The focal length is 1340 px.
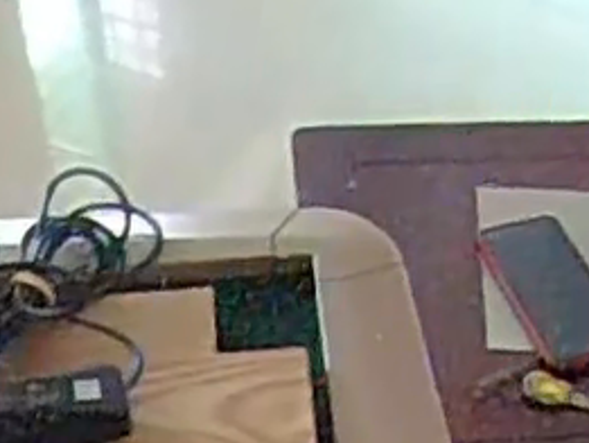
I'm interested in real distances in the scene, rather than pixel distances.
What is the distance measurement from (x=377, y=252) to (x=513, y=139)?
0.61 metres

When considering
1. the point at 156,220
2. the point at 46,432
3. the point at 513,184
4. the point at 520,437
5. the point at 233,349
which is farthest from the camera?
the point at 513,184

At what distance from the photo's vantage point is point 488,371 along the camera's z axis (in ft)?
3.40

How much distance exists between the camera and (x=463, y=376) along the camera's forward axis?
1.04 m

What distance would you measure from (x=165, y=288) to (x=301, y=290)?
0.07 m

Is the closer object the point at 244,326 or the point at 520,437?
the point at 244,326

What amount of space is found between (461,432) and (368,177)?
0.28 meters

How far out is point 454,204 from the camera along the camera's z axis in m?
1.20

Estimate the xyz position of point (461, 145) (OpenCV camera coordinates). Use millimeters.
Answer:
(156, -71, 1245)

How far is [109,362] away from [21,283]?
0.06m

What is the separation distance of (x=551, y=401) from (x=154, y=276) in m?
0.47

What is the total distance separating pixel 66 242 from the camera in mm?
645

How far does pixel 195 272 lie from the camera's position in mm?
665

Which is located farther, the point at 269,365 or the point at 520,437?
the point at 520,437

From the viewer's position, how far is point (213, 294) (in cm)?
64.6

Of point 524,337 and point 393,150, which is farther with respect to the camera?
point 393,150

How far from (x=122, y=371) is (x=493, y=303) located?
0.55m

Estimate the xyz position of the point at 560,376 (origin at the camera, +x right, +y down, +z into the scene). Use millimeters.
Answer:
(210, 122, 1043)

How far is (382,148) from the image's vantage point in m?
1.23

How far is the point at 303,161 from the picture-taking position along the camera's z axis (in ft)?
3.98

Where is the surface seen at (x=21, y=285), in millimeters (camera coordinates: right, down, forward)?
(-122, 29, 610)

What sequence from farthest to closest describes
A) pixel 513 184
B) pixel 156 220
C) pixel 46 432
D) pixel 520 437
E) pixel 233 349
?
pixel 513 184, pixel 520 437, pixel 156 220, pixel 233 349, pixel 46 432

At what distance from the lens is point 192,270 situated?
2.181ft
